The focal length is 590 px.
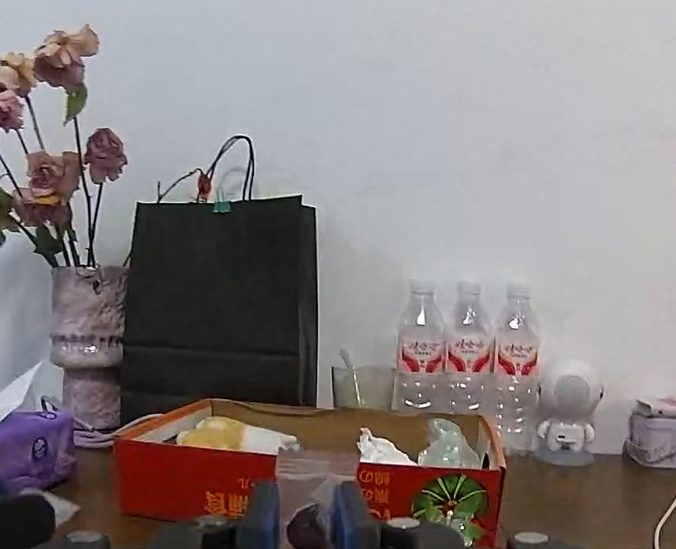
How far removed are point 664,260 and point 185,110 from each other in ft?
2.45

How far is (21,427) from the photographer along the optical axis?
1.572 ft

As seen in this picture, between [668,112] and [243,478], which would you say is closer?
[243,478]

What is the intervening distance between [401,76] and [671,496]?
0.65 metres

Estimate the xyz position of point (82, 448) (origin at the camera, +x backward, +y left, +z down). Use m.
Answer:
(-0.672, 0.324, 0.214)

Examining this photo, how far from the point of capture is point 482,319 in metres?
0.76

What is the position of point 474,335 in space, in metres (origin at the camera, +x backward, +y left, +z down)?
(-0.746, -0.177, 0.076)

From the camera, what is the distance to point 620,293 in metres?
0.75

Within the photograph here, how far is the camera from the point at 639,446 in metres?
0.68

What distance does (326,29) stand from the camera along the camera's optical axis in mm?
852

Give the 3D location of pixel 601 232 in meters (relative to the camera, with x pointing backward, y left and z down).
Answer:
(-0.756, -0.361, -0.067)

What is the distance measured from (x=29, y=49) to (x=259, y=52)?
489 millimetres

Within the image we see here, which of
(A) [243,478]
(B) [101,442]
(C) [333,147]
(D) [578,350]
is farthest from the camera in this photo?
(C) [333,147]

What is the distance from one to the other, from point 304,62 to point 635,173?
19.96 inches

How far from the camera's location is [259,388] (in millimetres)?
725

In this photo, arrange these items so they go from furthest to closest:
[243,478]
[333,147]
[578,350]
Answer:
[333,147]
[578,350]
[243,478]

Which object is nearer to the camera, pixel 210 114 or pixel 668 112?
pixel 668 112

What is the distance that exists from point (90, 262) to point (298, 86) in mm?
399

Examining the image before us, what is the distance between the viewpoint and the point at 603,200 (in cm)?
75.8

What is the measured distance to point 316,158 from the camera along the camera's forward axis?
844mm

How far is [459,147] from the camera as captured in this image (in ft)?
2.63

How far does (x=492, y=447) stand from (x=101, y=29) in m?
0.93
